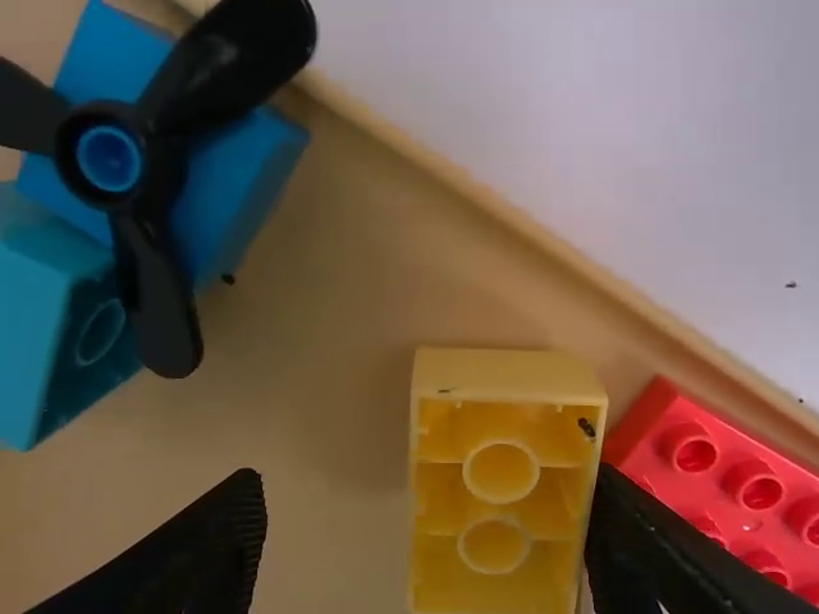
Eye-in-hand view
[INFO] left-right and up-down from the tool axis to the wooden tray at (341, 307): 1.7 centimeters left and 2.8 centimeters up.
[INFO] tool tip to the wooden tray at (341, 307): 4.0 centimeters.
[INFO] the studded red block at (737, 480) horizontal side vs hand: Right.
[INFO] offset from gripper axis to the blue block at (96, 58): 4.8 centimeters left and 7.4 centimeters up.
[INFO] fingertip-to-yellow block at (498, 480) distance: 1.7 centimeters.
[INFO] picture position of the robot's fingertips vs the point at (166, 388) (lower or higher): Lower.
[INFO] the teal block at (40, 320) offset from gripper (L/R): 5.7 centimeters left.
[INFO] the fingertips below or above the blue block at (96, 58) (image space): Below.
